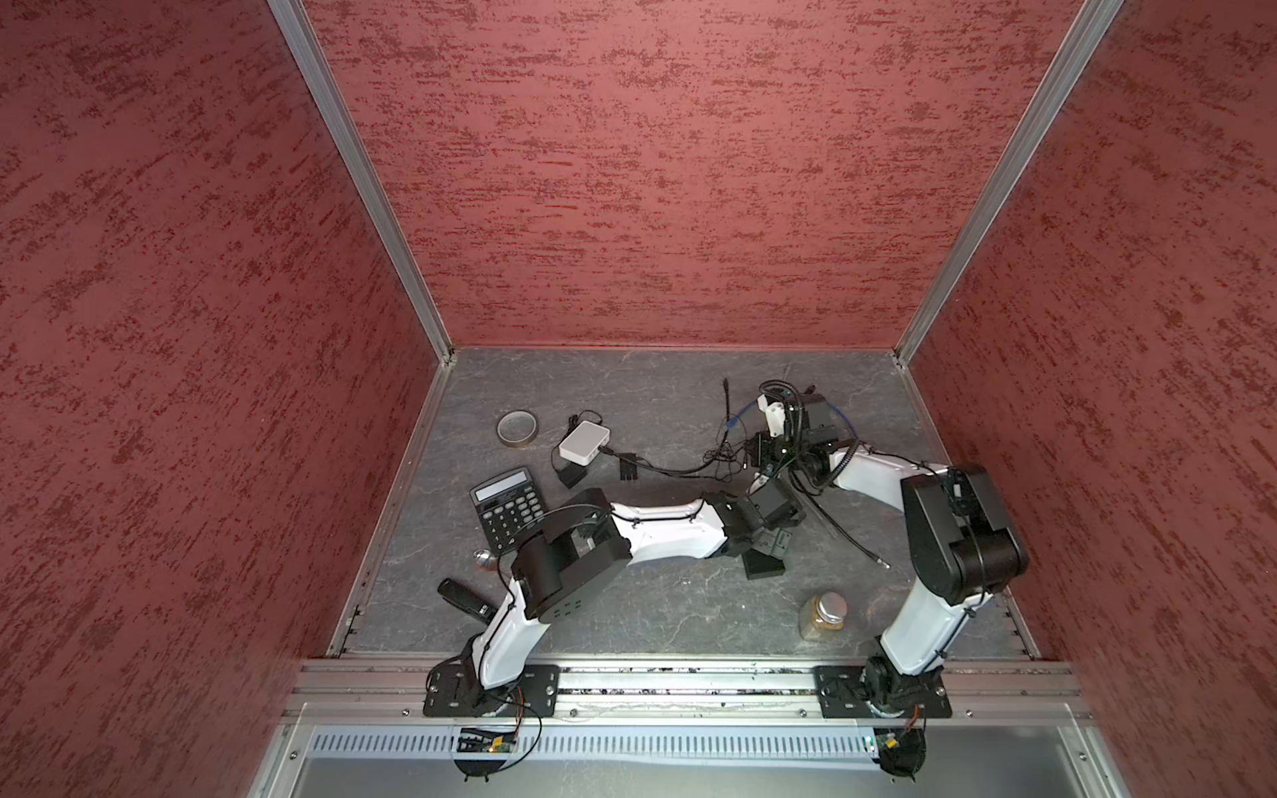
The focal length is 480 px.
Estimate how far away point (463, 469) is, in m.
1.017
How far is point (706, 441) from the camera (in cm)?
107.5
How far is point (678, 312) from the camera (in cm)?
118.2
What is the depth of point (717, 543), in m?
0.627
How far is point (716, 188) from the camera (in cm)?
93.9
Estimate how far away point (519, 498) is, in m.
0.942
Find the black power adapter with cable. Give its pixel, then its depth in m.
(569, 474), 0.986 m
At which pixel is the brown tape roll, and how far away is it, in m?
(515, 428), 1.081 m
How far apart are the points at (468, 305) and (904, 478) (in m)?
1.016
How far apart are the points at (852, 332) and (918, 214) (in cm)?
32.7
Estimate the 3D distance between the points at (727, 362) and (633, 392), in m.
0.260
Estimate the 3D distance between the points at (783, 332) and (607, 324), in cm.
45.2
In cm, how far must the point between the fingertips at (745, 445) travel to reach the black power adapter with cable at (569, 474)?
36.5
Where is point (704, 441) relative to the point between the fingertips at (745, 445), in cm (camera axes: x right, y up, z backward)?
-7.4, 0.0, -8.9
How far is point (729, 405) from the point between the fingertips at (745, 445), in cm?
16.4
